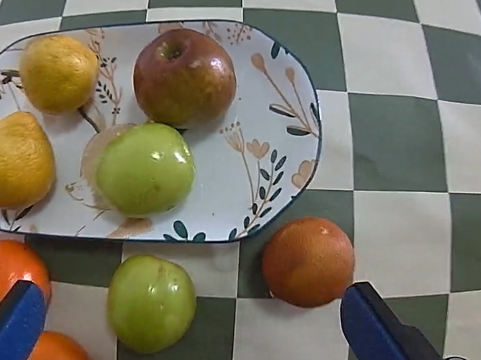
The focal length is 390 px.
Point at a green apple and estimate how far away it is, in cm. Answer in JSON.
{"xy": [144, 168], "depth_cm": 21.2}
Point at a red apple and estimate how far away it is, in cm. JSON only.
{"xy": [185, 78], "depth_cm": 21.8}
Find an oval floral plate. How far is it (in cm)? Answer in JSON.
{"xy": [289, 102], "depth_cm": 25.6}
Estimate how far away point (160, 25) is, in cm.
26.9
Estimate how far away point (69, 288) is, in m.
0.261
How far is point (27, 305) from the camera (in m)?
0.103
